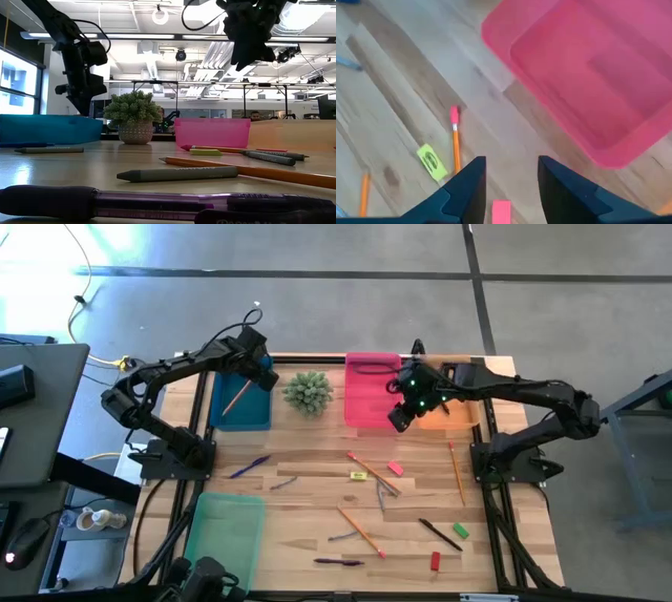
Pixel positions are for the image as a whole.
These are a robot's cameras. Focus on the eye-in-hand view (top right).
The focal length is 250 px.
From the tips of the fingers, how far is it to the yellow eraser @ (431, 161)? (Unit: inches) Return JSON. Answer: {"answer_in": 9.3}
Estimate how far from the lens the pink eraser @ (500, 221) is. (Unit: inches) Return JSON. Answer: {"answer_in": 11.5}
